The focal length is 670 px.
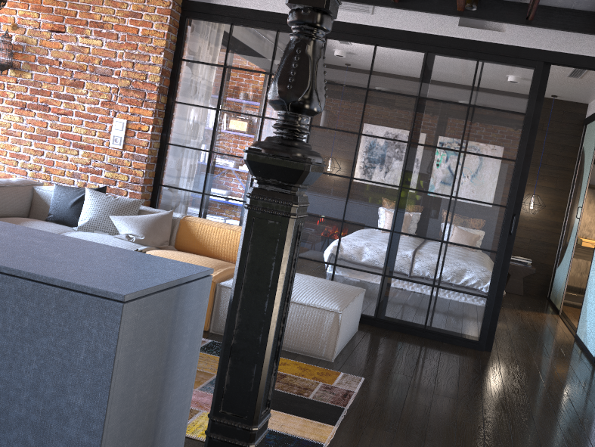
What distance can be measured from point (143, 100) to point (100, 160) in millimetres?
661

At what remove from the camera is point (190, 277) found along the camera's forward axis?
2.13m

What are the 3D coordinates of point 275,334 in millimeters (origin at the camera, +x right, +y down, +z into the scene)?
(-63, 324, 1959)

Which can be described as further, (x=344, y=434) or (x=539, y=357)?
(x=539, y=357)

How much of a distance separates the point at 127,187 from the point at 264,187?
4233 millimetres

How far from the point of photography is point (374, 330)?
550 centimetres

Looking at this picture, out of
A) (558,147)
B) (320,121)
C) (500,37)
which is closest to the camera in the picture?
(500,37)

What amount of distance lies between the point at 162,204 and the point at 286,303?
422 centimetres

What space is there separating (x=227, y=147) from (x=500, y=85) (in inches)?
92.6

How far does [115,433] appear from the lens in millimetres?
1832

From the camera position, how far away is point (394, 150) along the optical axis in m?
5.53

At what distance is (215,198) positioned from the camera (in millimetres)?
5944

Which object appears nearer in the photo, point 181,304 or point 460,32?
point 181,304

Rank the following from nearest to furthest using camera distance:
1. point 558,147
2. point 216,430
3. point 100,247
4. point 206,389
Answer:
point 216,430, point 100,247, point 206,389, point 558,147

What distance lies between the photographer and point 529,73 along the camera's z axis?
5233 mm

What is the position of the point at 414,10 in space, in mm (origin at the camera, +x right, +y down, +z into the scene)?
(919, -1666, 5219)

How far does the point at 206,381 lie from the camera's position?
11.8 feet

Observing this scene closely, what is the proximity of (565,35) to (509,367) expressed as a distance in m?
2.60

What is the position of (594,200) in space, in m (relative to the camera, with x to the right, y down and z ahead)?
(4.08, -0.31, 9.04)

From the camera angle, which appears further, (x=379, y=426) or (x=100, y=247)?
(x=379, y=426)

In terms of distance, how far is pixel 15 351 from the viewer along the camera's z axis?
1821 mm

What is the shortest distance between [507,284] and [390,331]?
4061 millimetres

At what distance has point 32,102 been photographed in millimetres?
6129
